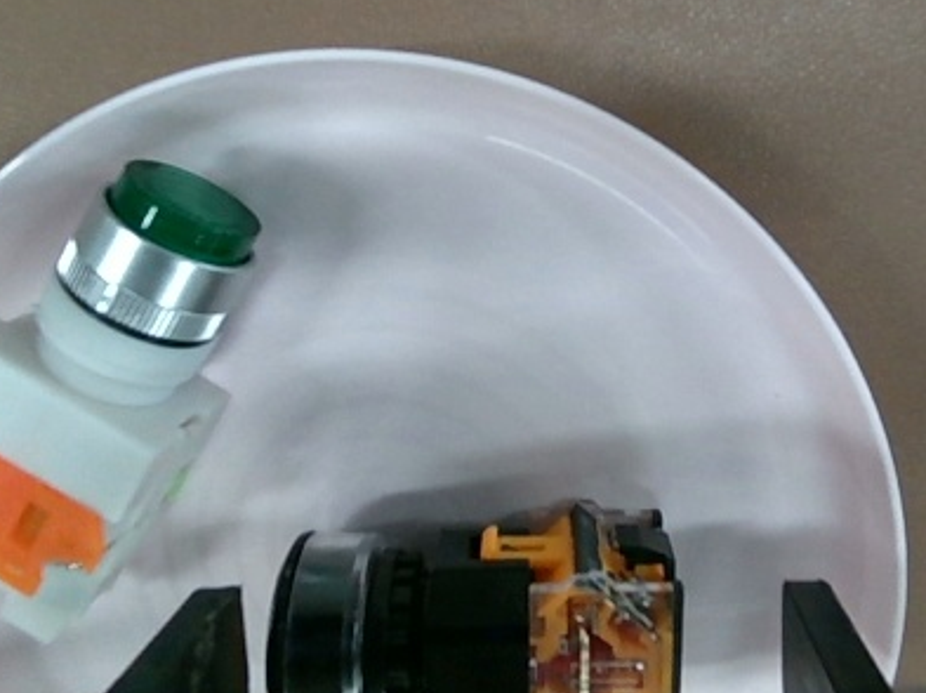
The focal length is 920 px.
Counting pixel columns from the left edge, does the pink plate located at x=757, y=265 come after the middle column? Yes.
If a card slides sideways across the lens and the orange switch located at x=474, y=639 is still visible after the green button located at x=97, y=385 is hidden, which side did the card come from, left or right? Left.
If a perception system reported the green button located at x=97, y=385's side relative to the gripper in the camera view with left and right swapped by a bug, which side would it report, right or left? Right.
